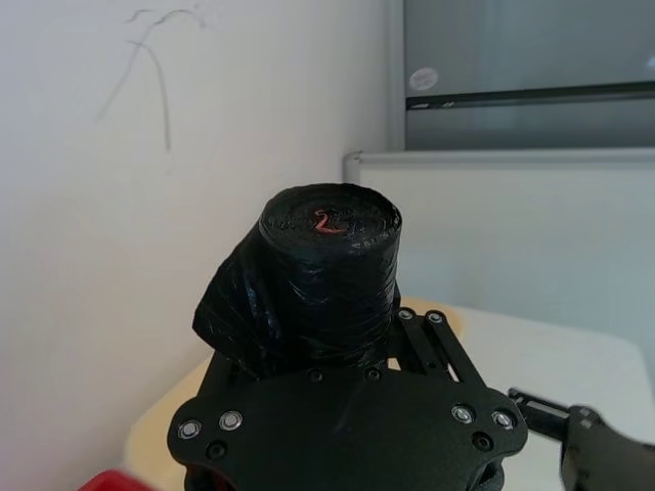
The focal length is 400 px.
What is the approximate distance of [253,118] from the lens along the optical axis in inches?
20.94

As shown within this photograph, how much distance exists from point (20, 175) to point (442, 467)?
0.36 m

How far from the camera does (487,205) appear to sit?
0.65m

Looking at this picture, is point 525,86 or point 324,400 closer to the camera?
point 324,400

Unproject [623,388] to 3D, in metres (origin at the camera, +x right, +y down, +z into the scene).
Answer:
(0.323, 0.163, 0.438)

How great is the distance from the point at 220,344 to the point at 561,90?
92.0 cm

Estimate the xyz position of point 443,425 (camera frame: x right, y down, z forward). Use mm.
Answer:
(29, 48, 103)

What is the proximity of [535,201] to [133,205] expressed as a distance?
56.5 centimetres

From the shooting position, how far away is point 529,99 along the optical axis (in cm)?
84.0

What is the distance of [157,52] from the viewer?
0.40 metres

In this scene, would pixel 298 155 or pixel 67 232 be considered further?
pixel 298 155

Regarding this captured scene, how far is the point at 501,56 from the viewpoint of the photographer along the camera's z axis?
2.731 ft

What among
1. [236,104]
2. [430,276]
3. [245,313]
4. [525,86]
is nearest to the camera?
[245,313]

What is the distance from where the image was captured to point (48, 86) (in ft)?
1.04

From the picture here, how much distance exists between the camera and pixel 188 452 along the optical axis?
0.319ft

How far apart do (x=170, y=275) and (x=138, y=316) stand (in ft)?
0.18

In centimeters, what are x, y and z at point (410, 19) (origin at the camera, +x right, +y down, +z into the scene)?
(17.7, -47.7, 87.0)

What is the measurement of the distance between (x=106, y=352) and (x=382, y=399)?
37.5 cm

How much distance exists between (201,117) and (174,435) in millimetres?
417

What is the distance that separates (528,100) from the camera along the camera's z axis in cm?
84.2

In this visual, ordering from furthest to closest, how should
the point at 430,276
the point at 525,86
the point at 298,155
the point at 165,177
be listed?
the point at 525,86 → the point at 430,276 → the point at 298,155 → the point at 165,177

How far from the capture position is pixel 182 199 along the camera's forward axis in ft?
1.48

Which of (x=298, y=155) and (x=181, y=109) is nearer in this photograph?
(x=181, y=109)
